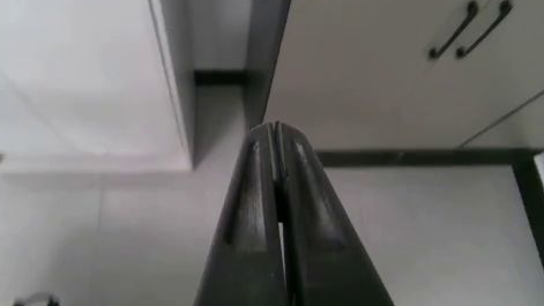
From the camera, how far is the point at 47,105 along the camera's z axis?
2.603 feet

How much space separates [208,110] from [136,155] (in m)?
0.267

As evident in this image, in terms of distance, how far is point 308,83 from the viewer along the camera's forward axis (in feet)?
2.555

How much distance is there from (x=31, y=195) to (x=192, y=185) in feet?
1.540

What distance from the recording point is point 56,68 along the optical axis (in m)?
0.668

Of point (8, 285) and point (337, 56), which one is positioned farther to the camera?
point (8, 285)

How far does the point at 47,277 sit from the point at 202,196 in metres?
0.488

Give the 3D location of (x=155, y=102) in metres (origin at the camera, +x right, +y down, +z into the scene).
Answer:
(-0.254, -0.111, 0.812)

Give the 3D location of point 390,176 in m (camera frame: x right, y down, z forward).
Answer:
(0.386, 0.075, 1.264)

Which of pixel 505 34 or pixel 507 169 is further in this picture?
pixel 507 169

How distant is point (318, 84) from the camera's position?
2.586 ft

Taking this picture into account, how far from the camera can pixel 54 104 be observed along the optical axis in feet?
2.595

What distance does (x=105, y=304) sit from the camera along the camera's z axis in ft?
3.409

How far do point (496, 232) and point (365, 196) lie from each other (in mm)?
446

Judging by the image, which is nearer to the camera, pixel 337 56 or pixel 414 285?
pixel 337 56

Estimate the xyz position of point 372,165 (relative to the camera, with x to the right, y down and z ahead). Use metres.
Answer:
(0.326, 0.041, 1.265)

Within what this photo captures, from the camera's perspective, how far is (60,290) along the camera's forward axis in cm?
102.4

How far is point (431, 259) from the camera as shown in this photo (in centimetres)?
121.5

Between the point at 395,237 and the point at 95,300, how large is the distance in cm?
91.4

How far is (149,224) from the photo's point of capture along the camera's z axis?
3.639 ft

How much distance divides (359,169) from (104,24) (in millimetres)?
908
